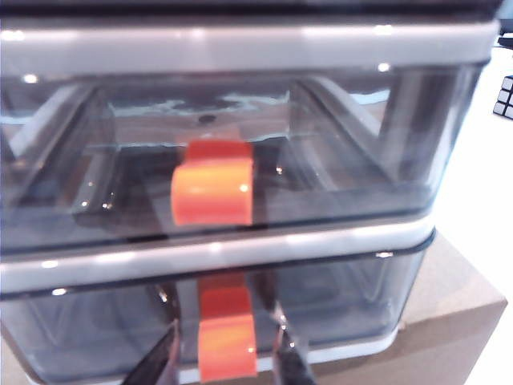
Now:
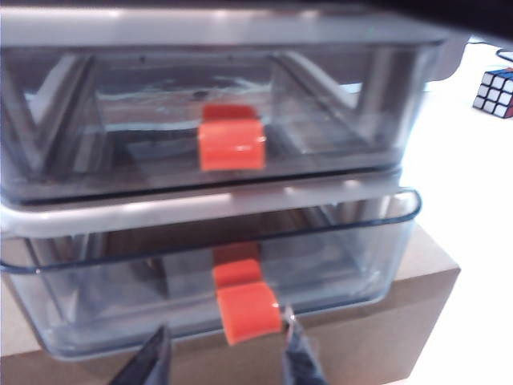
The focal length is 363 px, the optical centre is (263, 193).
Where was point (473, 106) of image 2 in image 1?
[493, 112]
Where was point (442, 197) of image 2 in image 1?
[468, 211]
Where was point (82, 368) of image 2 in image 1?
out of view
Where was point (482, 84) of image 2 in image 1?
[502, 89]
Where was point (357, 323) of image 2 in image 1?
[388, 366]
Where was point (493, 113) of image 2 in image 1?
out of view
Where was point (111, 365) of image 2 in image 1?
out of view
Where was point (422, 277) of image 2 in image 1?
[461, 314]
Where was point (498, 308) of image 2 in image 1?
out of view
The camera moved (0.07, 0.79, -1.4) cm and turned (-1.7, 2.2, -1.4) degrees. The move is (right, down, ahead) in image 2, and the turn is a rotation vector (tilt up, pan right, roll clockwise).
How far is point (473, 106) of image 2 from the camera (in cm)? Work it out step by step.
Match in image 1: (493, 112)
Lens distortion: small
Without the rotation = (493, 112) rotated by (1.7, -2.2, 1.4) degrees = (477, 108)
Disparity in x = 477 - 473 = 4 px, too small to triangulate
Estimated depth ~ 64.8 cm
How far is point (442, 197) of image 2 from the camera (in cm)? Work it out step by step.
Match in image 1: (468, 211)
Lens distortion: small
Without the rotation = (468, 211) rotated by (1.7, -2.2, 1.4) degrees = (449, 205)
Disparity in y = 205 - 197 = 8 px, too small to triangulate
Estimated depth ~ 39.1 cm
